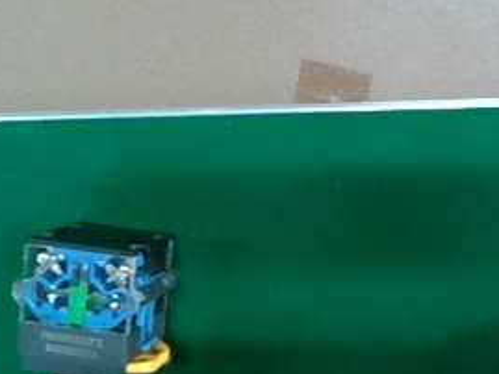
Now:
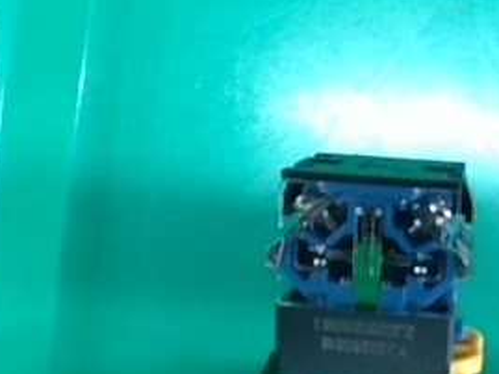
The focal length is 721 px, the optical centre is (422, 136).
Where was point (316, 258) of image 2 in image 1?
moved
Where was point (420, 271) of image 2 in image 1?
moved
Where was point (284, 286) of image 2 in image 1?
moved
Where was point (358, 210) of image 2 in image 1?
moved
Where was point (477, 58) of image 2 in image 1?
out of view
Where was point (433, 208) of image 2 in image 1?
moved
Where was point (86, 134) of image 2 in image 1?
out of view
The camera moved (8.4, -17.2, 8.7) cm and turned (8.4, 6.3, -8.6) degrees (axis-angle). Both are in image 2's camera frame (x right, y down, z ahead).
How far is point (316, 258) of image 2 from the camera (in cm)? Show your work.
Same point in image 1: it moved, so can't triangulate
Estimated depth ~ 12.2 cm
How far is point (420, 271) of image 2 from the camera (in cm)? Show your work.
Same point in image 1: it moved, so can't triangulate
Estimated depth ~ 12.0 cm
